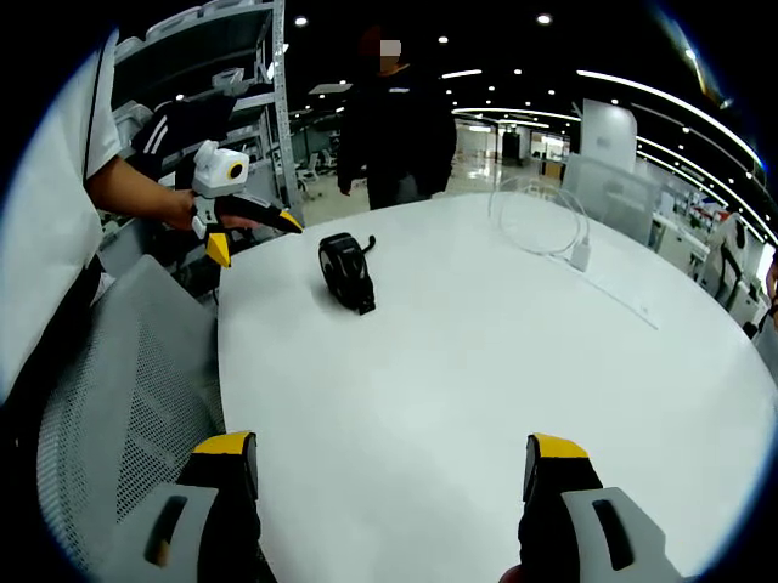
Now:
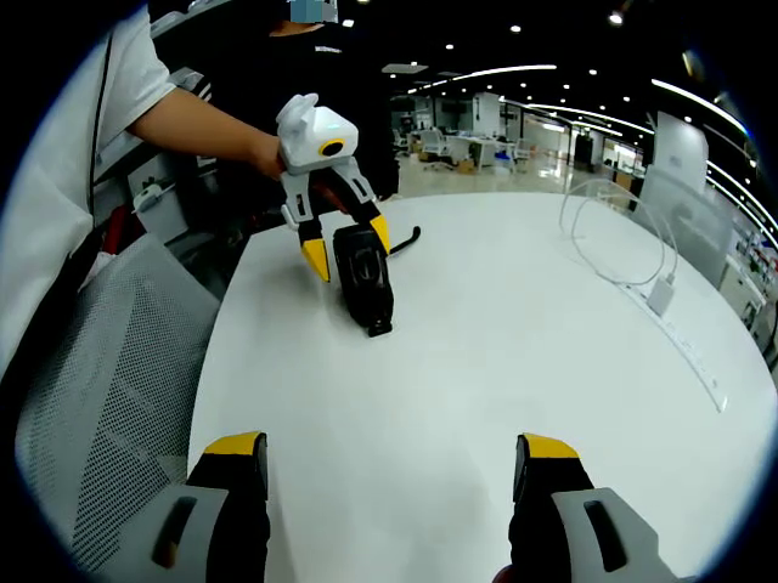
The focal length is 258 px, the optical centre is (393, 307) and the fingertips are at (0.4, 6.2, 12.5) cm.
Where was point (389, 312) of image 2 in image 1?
[371, 295]
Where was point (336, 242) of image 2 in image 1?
[322, 247]
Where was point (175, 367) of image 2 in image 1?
[189, 374]
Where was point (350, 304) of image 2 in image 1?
[339, 294]
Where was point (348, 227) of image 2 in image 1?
[331, 236]
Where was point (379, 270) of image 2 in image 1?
[362, 264]
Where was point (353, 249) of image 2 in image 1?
[339, 250]
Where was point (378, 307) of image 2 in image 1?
[362, 293]
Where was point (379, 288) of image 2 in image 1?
[362, 278]
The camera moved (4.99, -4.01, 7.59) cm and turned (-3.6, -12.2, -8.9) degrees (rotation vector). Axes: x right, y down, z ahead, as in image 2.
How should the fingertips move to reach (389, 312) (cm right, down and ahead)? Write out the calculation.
In image 1: (371, 295)
Lens distortion: small
Without the rotation = (371, 295) rotated by (3.6, 12.2, 8.9) degrees = (429, 280)
Parallax in x = 429 - 389 = 40 px
Pixels from centre = 429 - 393 = 36 px
Depth = (focal length × move right - pixels from centre × move ahead) / parallax = (258 × 4.99 - 36 × 7.59) / 40 = (1287.42 - 273.24) / 40 = 1014.18 / 40 = 25.4 cm
Right of the camera = (x - centre x) × depth / focal length = (389 - 393) × 25.4 / 258 = -0.4 cm
Down from the camera = (y - centre y) × depth / focal length = (312 - 307) × 25.4 / 258 = 0.5 cm
From the fingertips = (right, down, depth) - fingertips = (-0.4, 0.5, 25.4) - (0.4, 6.2, 12.5) = (-0.8, -5.7, 12.9) cm
Would closing now pinch that exact spot? no
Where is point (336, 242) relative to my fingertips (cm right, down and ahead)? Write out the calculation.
In image 1: (322, 247)
Lens distortion: small
Without the rotation = (322, 247) rotated by (3.6, 12.2, 8.9) degrees = (389, 226)
Parallax in x = 389 - 336 = 53 px
Pixels from centre = 389 - 393 = -4 px
Depth = (focal length × move right - pixels from centre × move ahead) / parallax = (258 × 4.99 - (-4) × 7.59) / 53 = (1287.42 - (-30.36)) / 53 = 1317.78 / 53 = 24.9 cm
Right of the camera ≈ -5.8 cm
Down from the camera ≈ -6.6 cm
From the fingertips = (right, down, depth) - fingertips = (-5.8, -6.6, 24.9) - (0.4, 6.2, 12.5) = (-6.2, -12.8, 12.4) cm
Would closing now pinch that exact spot? no
